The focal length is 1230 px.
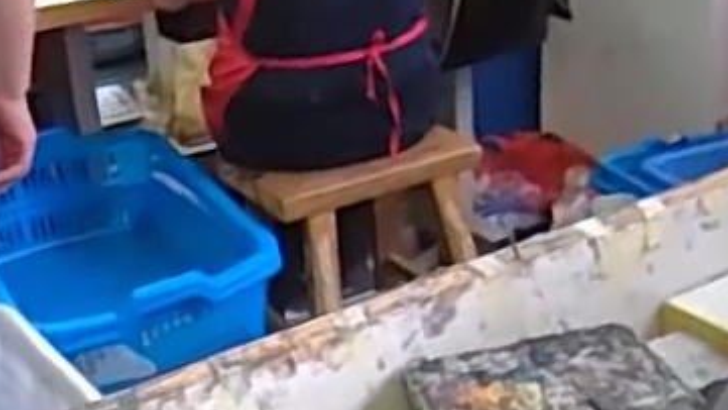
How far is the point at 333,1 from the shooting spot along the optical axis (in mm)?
1885

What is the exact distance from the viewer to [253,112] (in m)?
1.940

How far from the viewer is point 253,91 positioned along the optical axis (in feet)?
6.314

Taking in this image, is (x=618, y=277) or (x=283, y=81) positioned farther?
(x=283, y=81)

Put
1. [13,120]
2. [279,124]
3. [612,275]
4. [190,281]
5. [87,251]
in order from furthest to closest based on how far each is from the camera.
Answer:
[87,251] → [279,124] → [190,281] → [13,120] → [612,275]

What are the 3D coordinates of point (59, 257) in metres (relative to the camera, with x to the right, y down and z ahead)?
(-0.561, 0.097, 2.249)

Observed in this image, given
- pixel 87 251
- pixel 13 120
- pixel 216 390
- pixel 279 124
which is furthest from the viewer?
pixel 87 251

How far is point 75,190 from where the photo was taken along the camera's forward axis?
7.211 ft

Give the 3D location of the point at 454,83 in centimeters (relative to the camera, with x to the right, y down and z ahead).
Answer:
(19.8, -26.4, 269.7)

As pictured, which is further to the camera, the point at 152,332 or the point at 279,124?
the point at 279,124

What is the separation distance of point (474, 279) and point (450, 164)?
1346 millimetres

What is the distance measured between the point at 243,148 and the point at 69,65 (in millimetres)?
387

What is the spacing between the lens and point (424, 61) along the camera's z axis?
6.808ft

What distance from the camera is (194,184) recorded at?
6.830 ft

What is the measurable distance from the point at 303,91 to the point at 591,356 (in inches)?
48.17

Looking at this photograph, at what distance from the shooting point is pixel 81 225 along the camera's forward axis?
2219 millimetres

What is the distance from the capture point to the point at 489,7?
2567 mm

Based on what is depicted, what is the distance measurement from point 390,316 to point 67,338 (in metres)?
1.109

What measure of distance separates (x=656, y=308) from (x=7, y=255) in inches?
62.33

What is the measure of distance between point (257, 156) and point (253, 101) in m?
0.094

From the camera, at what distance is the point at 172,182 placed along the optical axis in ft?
6.914

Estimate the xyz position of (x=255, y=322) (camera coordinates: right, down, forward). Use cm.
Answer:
(-16.7, 18.0, 187.7)

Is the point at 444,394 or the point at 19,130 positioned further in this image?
the point at 19,130
